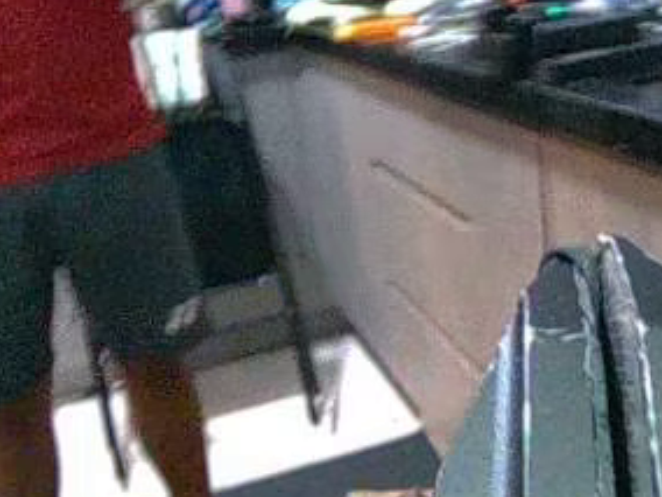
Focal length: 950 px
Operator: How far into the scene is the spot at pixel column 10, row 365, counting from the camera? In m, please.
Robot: Roughly 1.248m.
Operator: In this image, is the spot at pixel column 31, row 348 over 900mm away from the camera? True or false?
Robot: True.
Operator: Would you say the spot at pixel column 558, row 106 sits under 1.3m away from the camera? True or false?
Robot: True.
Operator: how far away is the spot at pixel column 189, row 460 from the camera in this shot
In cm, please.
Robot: Roughly 141.3cm.
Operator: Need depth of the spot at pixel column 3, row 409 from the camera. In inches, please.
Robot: Roughly 50.7in.
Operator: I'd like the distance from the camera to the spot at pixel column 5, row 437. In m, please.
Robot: Roughly 1.303m.
